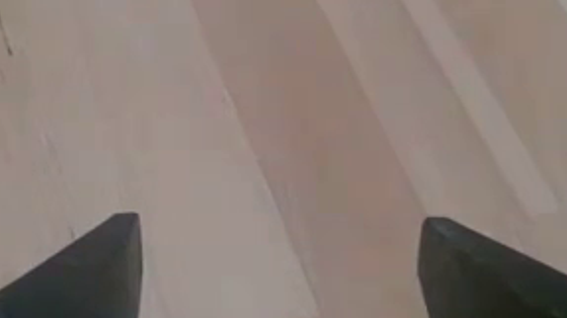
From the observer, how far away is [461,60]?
25.5 cm

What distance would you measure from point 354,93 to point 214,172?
6.1 centimetres

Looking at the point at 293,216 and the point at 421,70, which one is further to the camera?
the point at 421,70

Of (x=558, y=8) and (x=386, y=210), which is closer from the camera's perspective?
(x=386, y=210)

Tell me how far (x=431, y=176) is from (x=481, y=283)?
0.15 meters

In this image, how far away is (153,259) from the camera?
210mm

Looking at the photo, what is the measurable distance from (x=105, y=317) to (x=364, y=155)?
0.16 metres

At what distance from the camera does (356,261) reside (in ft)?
0.71

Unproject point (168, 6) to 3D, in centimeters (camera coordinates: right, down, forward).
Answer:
(-4.6, -6.1, 25.4)

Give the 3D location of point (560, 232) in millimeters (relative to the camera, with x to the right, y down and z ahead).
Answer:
(94, 25, 228)

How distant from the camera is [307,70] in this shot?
247 millimetres

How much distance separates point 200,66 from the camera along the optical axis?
24.3 cm

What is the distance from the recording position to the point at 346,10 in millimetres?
260

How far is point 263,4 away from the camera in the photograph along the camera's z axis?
0.26 metres

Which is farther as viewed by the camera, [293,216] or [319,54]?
[319,54]

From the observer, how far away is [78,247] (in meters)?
0.09

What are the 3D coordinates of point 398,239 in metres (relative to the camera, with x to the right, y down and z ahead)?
(0.038, 0.027, 0.221)

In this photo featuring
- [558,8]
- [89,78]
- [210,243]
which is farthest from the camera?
[558,8]

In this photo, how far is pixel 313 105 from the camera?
241 mm

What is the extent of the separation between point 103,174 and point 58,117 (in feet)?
0.10

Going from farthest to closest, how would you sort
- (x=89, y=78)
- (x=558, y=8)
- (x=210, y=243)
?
1. (x=558, y=8)
2. (x=89, y=78)
3. (x=210, y=243)

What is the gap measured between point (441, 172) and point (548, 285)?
0.15 metres

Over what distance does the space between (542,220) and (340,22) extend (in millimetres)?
104
